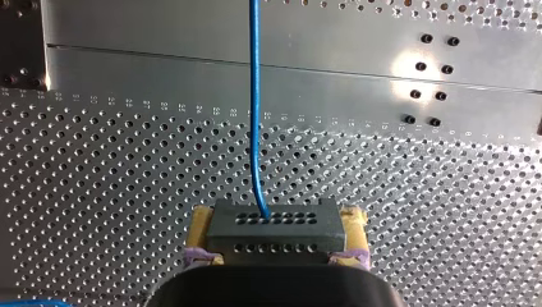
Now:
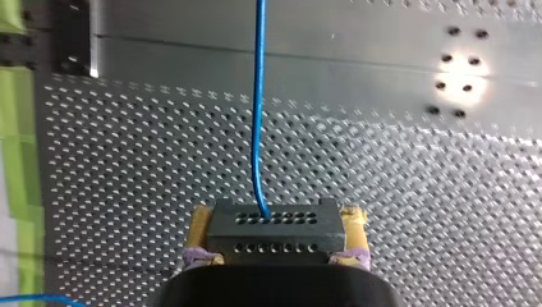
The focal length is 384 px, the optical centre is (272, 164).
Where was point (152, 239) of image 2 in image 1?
[122, 264]
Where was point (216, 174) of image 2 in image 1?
[190, 191]
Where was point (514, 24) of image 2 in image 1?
[483, 31]
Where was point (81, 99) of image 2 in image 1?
[34, 115]
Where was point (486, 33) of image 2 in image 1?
[457, 40]
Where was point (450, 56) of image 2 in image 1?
[424, 64]
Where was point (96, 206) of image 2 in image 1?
[58, 231]
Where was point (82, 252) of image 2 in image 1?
[44, 281]
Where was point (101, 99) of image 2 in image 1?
[57, 114]
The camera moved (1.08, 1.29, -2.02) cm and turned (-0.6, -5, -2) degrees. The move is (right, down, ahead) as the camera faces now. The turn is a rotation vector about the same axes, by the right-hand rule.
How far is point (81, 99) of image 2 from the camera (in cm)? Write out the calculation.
In image 1: (34, 115)
Lens distortion: small
Without the rotation = (34, 115) rotated by (0.6, 5, 2) degrees = (80, 106)
Parallax in y = 106 - 99 = 7 px, too small to triangulate
Depth ≈ 49.6 cm
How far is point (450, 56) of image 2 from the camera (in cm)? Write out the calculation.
In image 1: (424, 64)
Lens distortion: small
Without the rotation = (424, 64) rotated by (0.6, 5, 2) degrees = (468, 62)
Parallax in x = 468 - 450 = 18 px
Pixels from centre = 468 - 272 = 196 px
Depth = (focal length * move right - pixels from centre * move ahead) / parallax = (384 * 1.08 - 196 * (-2.02)) / 18 = (414.72 - (-395.92)) / 18 = 810.64 / 18 = 45.0 cm
